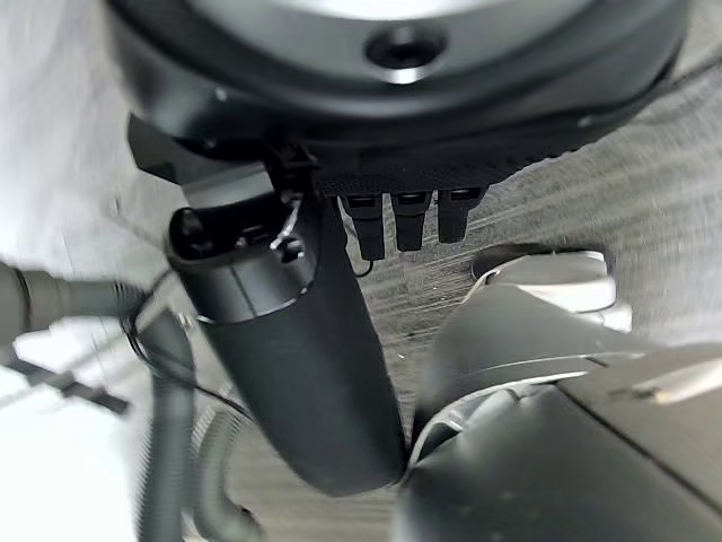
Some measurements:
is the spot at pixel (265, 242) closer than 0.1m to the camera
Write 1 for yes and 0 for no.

1

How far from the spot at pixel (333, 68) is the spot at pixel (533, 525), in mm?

107mm

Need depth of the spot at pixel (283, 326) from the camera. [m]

0.07m

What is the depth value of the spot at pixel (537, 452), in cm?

10cm

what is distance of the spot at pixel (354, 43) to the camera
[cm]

4cm

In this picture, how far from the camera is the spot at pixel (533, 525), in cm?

8cm

